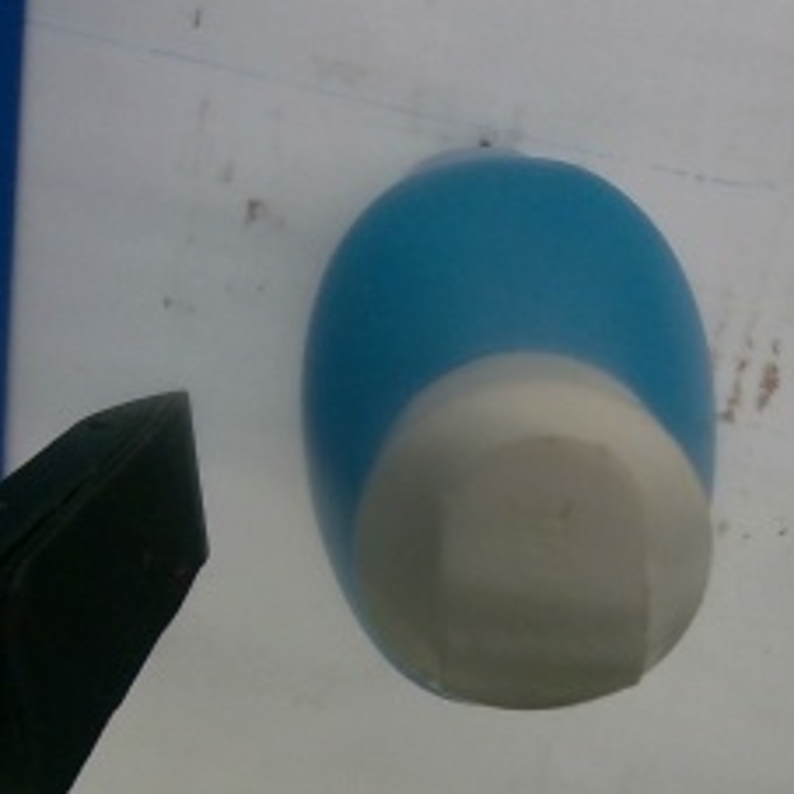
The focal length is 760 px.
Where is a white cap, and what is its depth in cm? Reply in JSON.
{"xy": [529, 536], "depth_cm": 6.2}
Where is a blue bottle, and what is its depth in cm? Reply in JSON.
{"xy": [508, 390], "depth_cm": 7.0}
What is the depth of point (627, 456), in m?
0.062
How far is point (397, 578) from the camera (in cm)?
6.9
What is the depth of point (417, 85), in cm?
23.9
